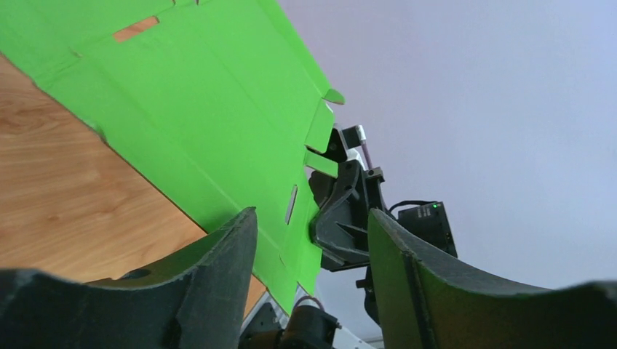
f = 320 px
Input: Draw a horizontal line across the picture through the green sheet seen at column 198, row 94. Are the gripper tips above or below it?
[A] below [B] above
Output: [A]
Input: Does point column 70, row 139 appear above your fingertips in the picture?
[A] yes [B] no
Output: [A]
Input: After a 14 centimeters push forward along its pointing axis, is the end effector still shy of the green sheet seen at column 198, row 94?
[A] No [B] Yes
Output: [A]
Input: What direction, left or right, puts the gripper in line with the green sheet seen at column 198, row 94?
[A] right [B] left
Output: [B]
